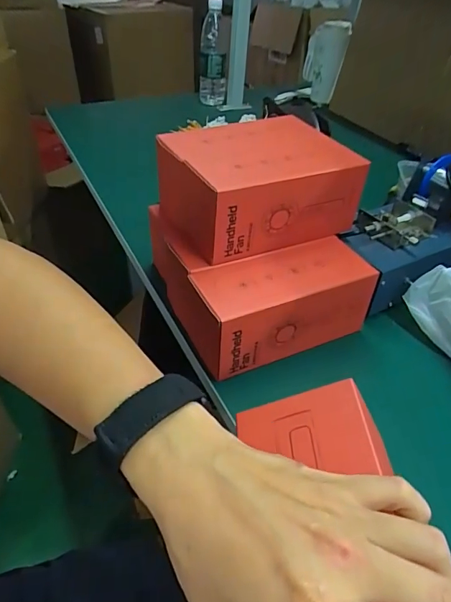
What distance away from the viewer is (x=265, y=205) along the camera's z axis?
1.381 ft

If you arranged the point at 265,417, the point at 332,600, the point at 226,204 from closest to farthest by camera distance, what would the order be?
1. the point at 332,600
2. the point at 265,417
3. the point at 226,204

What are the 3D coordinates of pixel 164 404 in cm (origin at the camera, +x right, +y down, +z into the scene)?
(-3.1, 5.3, 22.1)

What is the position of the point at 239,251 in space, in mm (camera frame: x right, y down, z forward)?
(14, -51, 444)

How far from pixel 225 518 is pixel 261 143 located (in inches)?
15.42

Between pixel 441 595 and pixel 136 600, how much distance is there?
0.327m

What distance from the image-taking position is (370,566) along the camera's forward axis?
17.7cm

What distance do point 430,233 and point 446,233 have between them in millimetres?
18

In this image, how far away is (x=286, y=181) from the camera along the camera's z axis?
1.361ft

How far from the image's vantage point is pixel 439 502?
1.406 feet

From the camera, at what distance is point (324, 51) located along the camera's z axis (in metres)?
1.053

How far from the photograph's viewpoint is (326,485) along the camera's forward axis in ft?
0.683

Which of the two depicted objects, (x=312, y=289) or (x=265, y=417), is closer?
(x=265, y=417)

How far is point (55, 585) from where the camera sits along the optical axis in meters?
0.405

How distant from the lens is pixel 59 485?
3.664 feet

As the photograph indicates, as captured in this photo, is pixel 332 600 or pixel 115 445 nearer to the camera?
pixel 332 600

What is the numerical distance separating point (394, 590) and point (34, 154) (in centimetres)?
143.4

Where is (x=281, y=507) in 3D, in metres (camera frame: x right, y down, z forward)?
(0.025, 0.091, 0.191)

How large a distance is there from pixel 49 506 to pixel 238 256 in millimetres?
968

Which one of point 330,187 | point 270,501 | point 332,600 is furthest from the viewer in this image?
point 330,187

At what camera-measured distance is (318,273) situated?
1.450 ft

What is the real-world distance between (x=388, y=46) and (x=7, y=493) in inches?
58.62

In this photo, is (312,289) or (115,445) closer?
(115,445)
